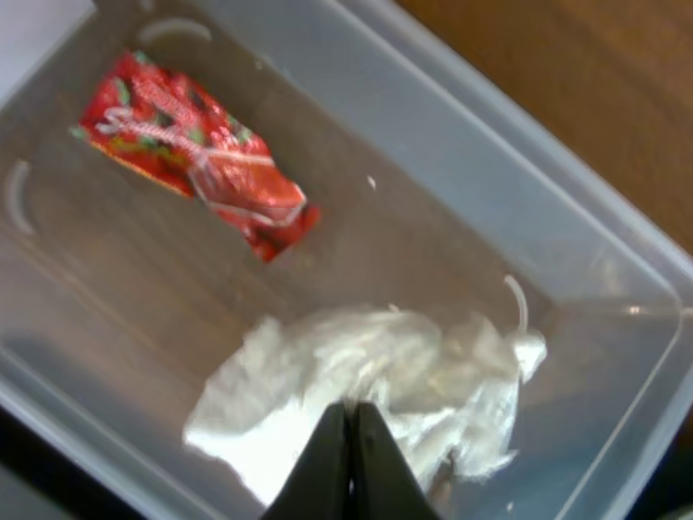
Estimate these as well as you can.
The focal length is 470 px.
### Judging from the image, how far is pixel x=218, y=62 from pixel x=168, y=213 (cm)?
around 9.0 cm

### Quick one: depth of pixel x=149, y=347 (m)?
around 0.251 m

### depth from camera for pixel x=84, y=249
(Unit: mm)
around 252 mm

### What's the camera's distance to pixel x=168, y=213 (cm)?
around 25.7 cm

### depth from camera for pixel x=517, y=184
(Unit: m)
around 0.202 m

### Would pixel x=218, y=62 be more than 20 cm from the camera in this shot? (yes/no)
yes

